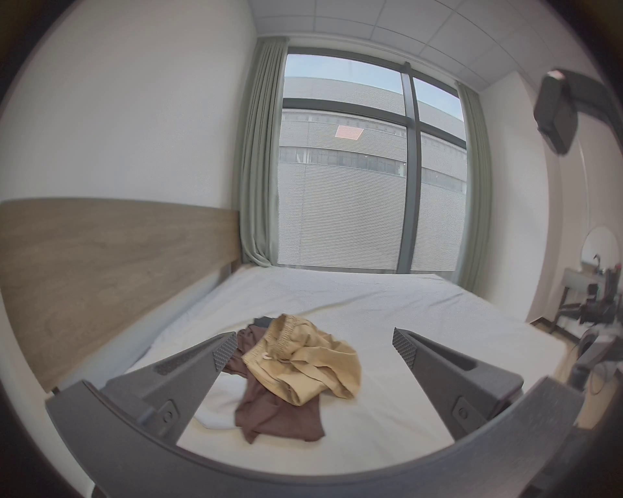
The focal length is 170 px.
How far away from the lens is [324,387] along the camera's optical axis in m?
0.355

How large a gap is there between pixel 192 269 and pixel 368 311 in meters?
0.924

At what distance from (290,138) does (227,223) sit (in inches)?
39.32

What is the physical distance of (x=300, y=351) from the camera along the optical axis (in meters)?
0.397

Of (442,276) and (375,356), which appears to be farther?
(442,276)

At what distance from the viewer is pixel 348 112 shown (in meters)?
1.400

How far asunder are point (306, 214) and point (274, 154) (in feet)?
1.966

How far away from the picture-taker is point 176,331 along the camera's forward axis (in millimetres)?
495

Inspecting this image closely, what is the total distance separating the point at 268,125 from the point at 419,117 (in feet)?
5.184

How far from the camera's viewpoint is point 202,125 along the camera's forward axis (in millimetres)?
727

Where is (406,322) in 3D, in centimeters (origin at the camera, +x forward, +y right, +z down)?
(71.6, 46.3, 35.7)

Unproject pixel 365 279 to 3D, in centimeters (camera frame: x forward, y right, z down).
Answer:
(134.6, 45.1, 25.1)

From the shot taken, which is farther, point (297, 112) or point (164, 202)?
point (297, 112)

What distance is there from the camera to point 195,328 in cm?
53.6

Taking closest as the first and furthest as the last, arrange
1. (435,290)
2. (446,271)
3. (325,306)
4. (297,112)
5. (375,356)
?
(375,356) < (325,306) < (435,290) < (297,112) < (446,271)

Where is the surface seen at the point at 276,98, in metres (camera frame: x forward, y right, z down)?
(1.167, -0.313, -1.348)

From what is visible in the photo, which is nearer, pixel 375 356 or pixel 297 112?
pixel 375 356

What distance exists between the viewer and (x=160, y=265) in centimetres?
50.8

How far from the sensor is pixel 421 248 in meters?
1.567

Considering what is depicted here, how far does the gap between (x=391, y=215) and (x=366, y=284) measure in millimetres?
843

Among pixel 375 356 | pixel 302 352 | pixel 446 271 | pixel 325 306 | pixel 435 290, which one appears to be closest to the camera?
pixel 302 352

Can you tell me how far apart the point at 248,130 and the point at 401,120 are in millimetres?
1593

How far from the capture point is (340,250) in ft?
5.344
